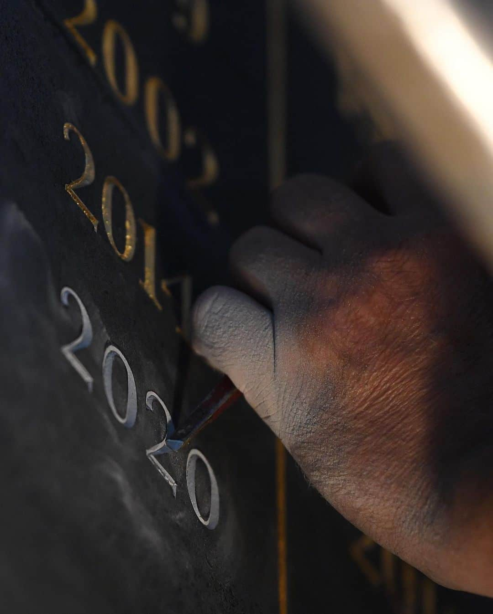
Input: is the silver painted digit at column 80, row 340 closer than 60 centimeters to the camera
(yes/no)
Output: Yes
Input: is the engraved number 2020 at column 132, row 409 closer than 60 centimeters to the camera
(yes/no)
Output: Yes
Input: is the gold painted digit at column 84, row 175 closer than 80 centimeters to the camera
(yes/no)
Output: Yes
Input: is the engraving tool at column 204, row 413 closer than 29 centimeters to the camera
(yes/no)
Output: No
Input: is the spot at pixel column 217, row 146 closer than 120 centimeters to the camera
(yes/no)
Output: Yes
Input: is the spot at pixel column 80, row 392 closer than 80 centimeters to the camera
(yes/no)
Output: Yes
